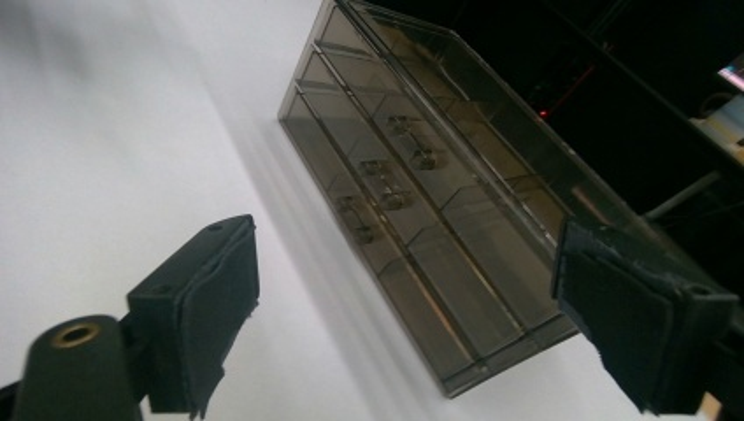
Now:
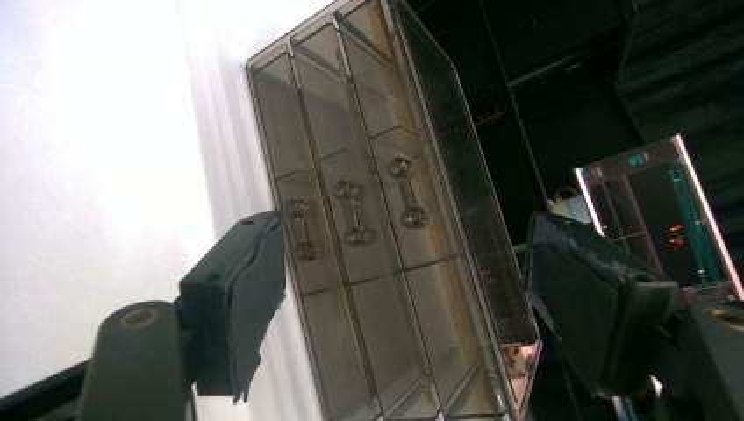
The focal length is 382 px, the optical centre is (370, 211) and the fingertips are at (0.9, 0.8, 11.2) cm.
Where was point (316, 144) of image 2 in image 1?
[341, 147]
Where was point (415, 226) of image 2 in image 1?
[428, 166]
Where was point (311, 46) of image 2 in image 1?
[311, 77]
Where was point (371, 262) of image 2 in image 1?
[416, 221]
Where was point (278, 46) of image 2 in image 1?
[291, 90]
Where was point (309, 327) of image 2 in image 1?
[394, 302]
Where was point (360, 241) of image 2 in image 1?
[394, 203]
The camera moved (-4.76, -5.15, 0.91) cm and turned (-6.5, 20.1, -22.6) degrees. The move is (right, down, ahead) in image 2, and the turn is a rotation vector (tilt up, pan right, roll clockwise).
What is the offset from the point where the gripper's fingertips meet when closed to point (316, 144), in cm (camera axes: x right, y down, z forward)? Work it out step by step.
In image 1: (341, 147)
Lens distortion: small
Without the rotation = (341, 147) rotated by (6.5, -20.1, 22.6) degrees = (238, 60)
Shift in y = 60 − 144 = -84 px
Pixels from centre = 60 − 211 = -151 px
Depth = (focal length × move down − pixels from centre × move ahead) ÷ shift = (382 × (-5.15) − (-151) × 0.91) ÷ (-84) = (-1967.3 − (-137.41)) ÷ (-84) = -1829.89 ÷ (-84) = 21.8 cm
Right of the camera = (x − centre x) × depth ÷ focal length = (316 − 370) × 21.8 ÷ 382 = -3.1 cm
Down from the camera = (y − centre y) × depth ÷ focal length = (144 − 211) × 21.8 ÷ 382 = -3.8 cm
From the fingertips = (right, down, depth) − fingertips = (-3.1, -3.8, 21.8) − (0.9, 0.8, 11.2) = (-4.0, -4.6, 10.6) cm
Between the fingers? no
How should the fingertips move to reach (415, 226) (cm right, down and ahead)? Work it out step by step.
In image 1: (428, 166)
Lens distortion: small
Without the rotation = (428, 166) rotated by (6.5, -20.1, 22.6) degrees = (318, 122)
Shift in y = 122 − 226 = -104 px
Pixels from centre = 122 − 211 = -89 px
Depth = (focal length × move down − pixels from centre × move ahead) ÷ shift = (382 × (-5.15) − (-89) × 0.91) ÷ (-104) = (-1967.3 − (-80.99)) ÷ (-104) = -1886.31 ÷ (-104) = 18.1 cm
Right of the camera = (x − centre x) × depth ÷ focal length = (415 − 370) × 18.1 ÷ 382 = 2.1 cm
Down from the camera = (y − centre y) × depth ÷ focal length = (226 − 211) × 18.1 ÷ 382 = 0.7 cm
From the fingertips = (right, down, depth) − fingertips = (2.1, 0.7, 18.1) − (0.9, 0.8, 11.2) = (1.2, -0.1, 6.9) cm
Between the fingers? no
